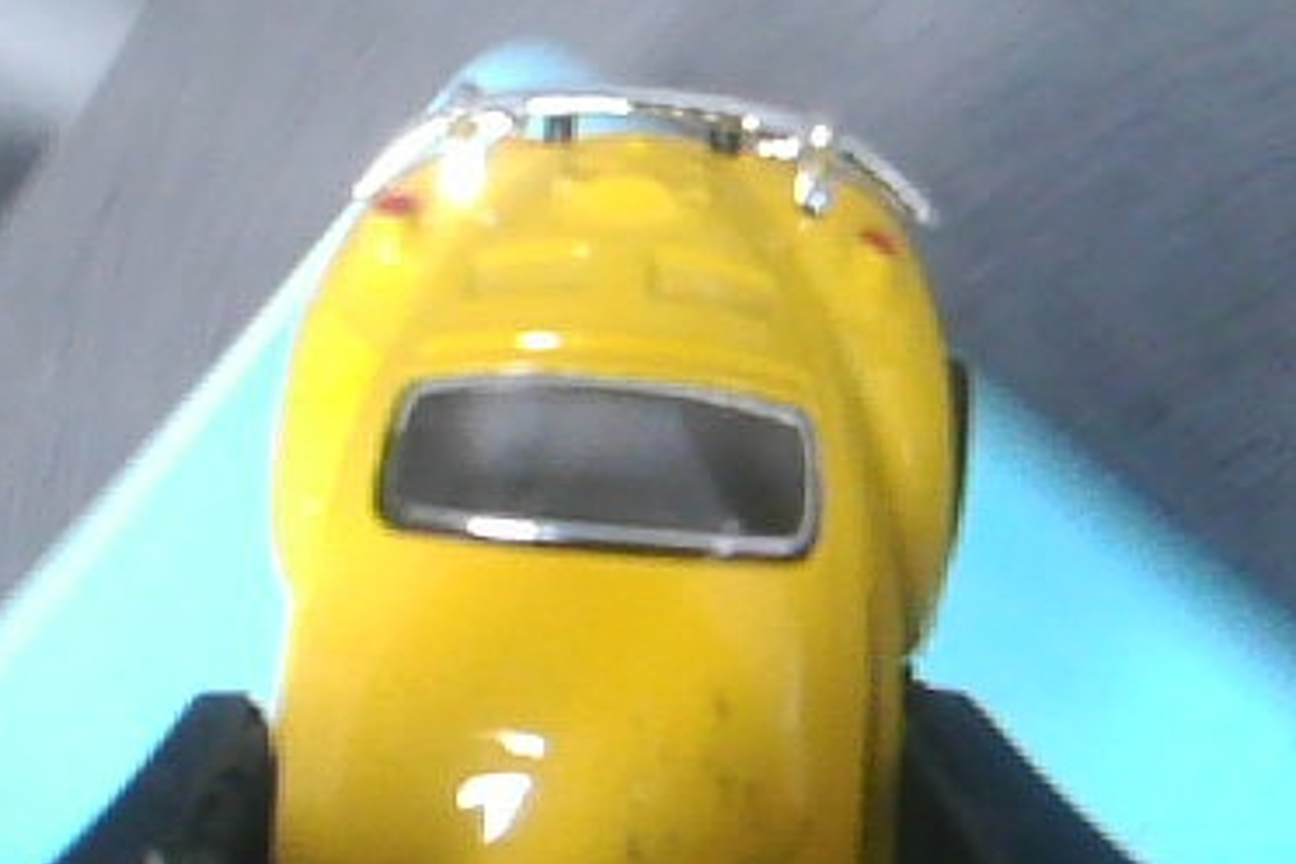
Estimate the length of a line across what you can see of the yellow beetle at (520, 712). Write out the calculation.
Actual size ≈ 3.5 cm
Endpoints: (279, 696), (898, 738)
Apparent size = √((898 − 279)² + (738 − 696)²) = 620 px
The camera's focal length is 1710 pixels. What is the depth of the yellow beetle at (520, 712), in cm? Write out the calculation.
Depth = focal length × actual size ÷ apparent size = 1710 × 3.5 ÷ 620 = 9.7 cm
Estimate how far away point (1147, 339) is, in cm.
30.5
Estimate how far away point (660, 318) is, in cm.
10.2
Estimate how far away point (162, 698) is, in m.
0.30
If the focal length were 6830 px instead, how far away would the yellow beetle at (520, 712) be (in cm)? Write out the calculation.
Depth = focal length × actual size ÷ apparent size = 6830 × 3.5 ÷ 620 = 38.6 cm
